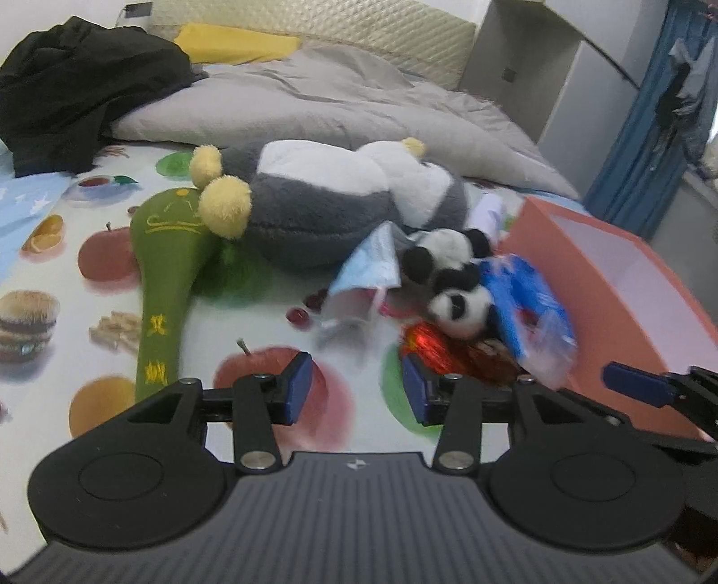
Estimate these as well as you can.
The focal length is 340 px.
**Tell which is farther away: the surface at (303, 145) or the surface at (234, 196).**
Of the surface at (303, 145) and the surface at (234, 196), the more distant from the viewpoint is the surface at (303, 145).

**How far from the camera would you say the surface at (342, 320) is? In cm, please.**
As far as I can tell, the surface at (342, 320) is 26.4 centimeters from the camera.

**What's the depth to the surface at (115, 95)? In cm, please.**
The camera is separated from the surface at (115, 95) by 39.1 centimeters.

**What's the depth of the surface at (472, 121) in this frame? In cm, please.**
The camera sees the surface at (472, 121) at a depth of 97.3 centimeters.

